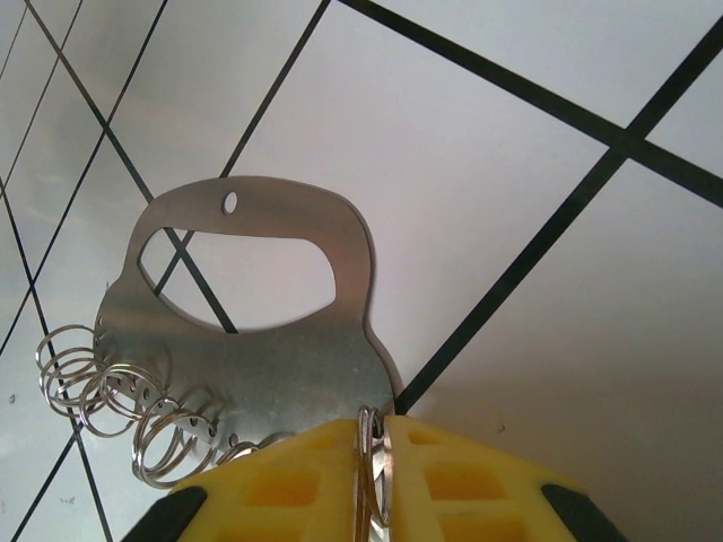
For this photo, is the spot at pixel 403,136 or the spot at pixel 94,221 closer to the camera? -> spot at pixel 403,136
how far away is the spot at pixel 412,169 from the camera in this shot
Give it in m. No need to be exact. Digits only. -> 0.11
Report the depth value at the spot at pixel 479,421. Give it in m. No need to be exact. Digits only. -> 0.09
